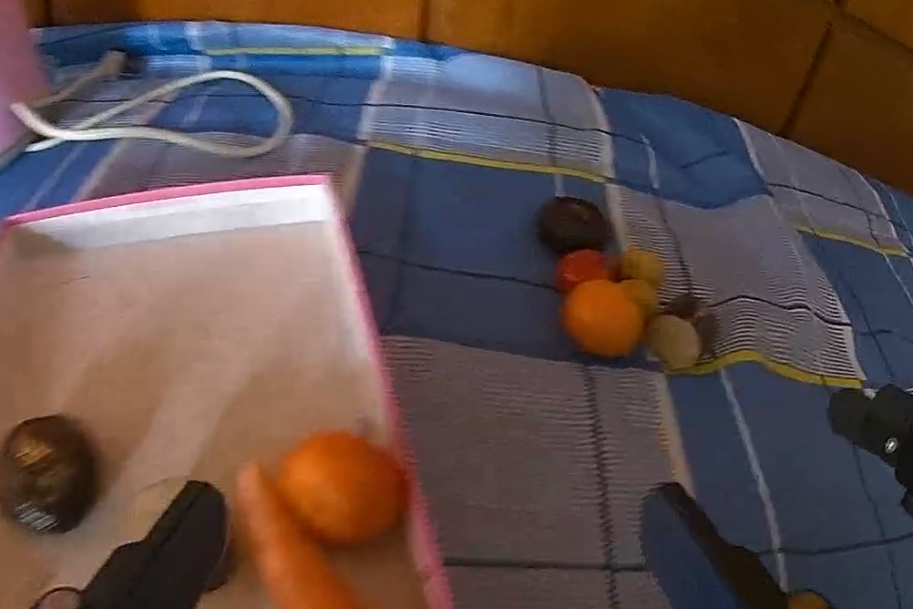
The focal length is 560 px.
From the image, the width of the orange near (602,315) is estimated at 1.4in.
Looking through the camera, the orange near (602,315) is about 10.0in away.
